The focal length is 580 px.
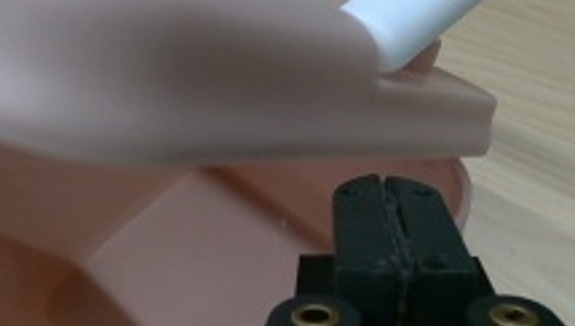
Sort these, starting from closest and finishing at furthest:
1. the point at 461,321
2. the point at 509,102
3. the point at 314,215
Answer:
1. the point at 461,321
2. the point at 314,215
3. the point at 509,102

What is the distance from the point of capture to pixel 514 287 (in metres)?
0.291

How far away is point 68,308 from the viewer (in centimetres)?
34.2

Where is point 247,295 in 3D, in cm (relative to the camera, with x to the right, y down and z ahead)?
(-2.2, 7.4, 32.2)

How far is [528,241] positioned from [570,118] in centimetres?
9.5

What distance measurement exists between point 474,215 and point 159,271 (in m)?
0.187

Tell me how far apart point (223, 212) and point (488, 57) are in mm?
212

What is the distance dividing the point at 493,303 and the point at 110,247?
32.3 cm

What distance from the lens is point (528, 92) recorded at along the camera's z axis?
0.373 m

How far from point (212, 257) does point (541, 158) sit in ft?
0.670

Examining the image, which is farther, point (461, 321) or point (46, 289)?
point (46, 289)

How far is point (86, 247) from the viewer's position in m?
0.359

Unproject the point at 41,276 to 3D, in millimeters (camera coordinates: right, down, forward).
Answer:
(-142, 66, 344)

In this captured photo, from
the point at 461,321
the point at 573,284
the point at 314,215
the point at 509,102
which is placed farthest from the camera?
the point at 509,102

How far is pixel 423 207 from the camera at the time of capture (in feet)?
0.317

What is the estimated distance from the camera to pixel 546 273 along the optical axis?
291mm

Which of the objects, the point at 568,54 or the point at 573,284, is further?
the point at 568,54

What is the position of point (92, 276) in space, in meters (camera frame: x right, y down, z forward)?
(-0.116, 0.068, 0.353)

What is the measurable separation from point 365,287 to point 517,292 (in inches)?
9.47

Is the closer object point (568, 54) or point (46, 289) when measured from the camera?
point (46, 289)

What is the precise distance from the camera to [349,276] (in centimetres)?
7.9

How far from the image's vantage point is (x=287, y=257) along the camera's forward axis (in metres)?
0.331

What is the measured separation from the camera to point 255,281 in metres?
0.326
